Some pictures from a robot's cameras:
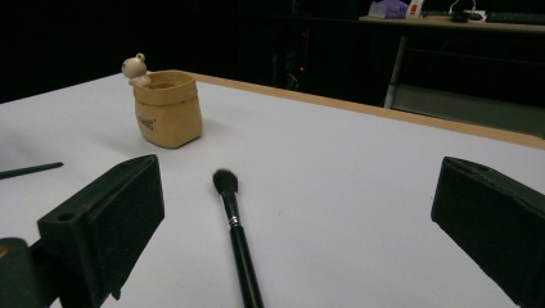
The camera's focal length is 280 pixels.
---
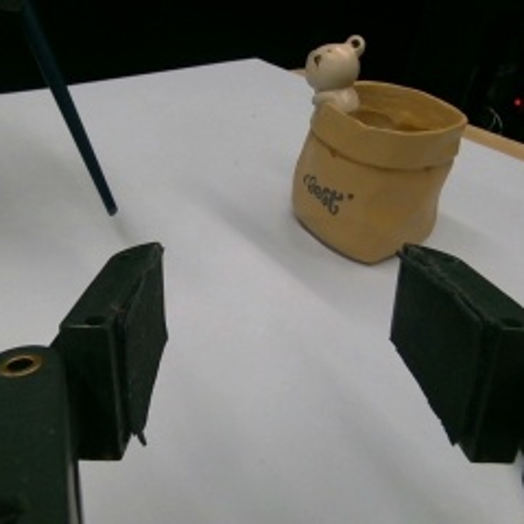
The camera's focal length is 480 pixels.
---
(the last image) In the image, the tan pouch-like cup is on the right.
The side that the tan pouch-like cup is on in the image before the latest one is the left.
